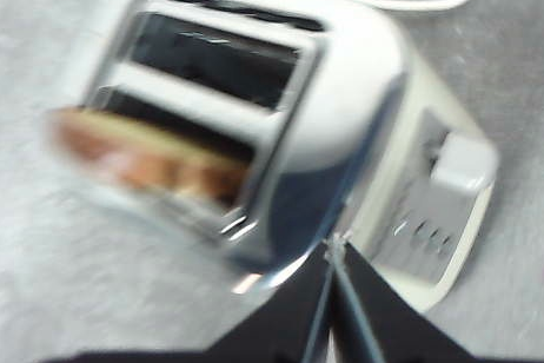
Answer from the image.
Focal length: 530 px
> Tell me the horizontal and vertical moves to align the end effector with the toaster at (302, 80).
left: 20 millimeters / up: 10 millimeters
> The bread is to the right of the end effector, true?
no
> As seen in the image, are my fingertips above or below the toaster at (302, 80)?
below
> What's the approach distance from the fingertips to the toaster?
138 millimeters
